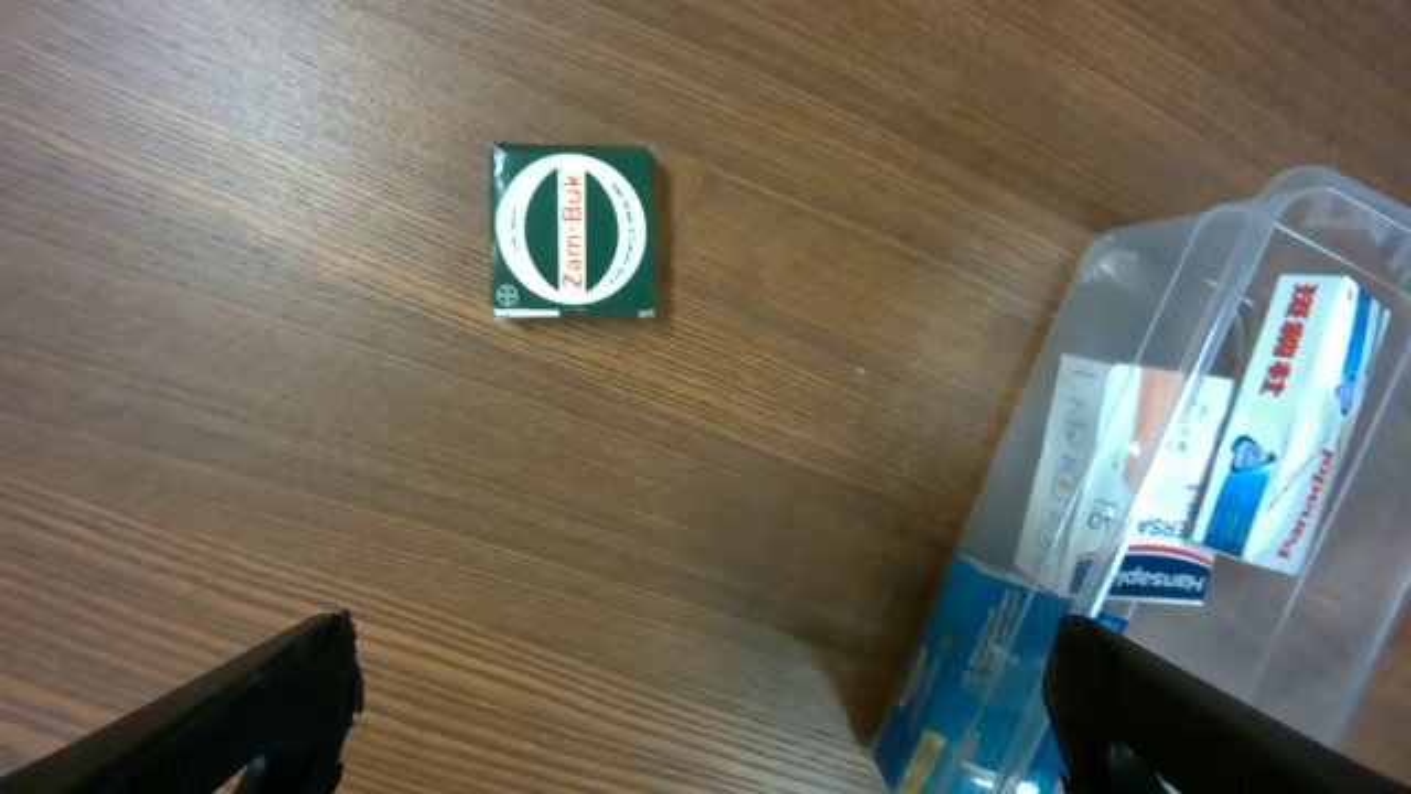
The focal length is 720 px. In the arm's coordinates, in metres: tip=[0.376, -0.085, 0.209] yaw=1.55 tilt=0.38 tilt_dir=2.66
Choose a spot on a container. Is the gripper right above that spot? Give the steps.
Container: at (1162, 307)
Going straight down, the gripper lands at: (615, 415)
Offset right in the picture ≈ 0.206 m
Offset up in the picture ≈ 0.048 m
Picture right, in the arm's axes = (cos(yaw), sin(yaw)) = (cos(1.55), sin(1.55)) = (0.021, 1.000)
Picture up, in the arm's axes = (-sin(yaw), cos(yaw)) = (-1.000, 0.021)
Move = offset right · picture right + offset up · picture up = 0.206 · (0.021, 1.000) + 0.048 · (-1.000, 0.021) = (-0.044, 0.207) m
New position = tip + move = (0.376, -0.085) + (-0.044, 0.207) = (0.332, 0.122) m
Distance to move = √((-0.044)² + 0.207²) = 0.212 m
Lined up (within 0.02 m)? 0.212 ≥ 0.02, so no
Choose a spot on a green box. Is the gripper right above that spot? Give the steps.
Green box: at (569, 219)
Going straight down, the gripper lands at: (615, 415)
Offset right in the picture ≈ -0.018 m
Offset up in the picture ≈ 0.081 m
Picture right, in the arm's axes = (cos(yaw), sin(yaw)) = (cos(1.55), sin(1.55)) = (0.021, 1.000)
Picture up, in the arm's axes = (-sin(yaw), cos(yaw)) = (-1.000, 0.021)
Move = offset right · picture right + offset up · picture up = -0.018 · (0.021, 1.000) + 0.081 · (-1.000, 0.021) = (-0.081, -0.016) m
New position = tip + move = (0.376, -0.085) + (-0.081, -0.016) = (0.295, -0.101) m
Distance to move = √((-0.081)² + (-0.016)²) = 0.083 m
Lined up (within 0.02 m)? 0.083 ≥ 0.02, so no
